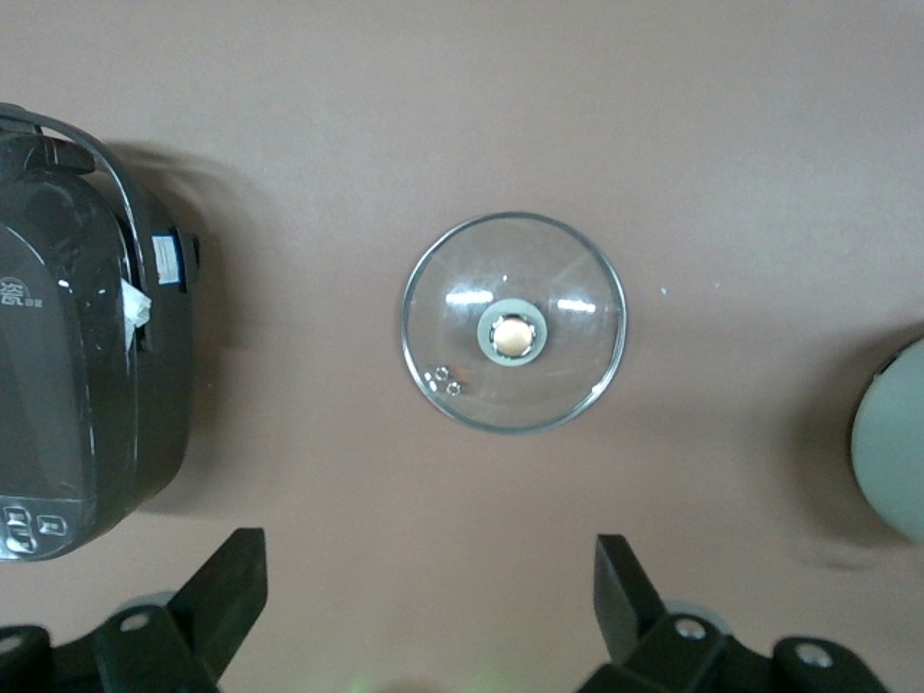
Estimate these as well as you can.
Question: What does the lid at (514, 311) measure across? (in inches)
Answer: 9.4 in

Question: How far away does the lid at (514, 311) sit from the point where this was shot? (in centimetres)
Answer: 55.6 cm

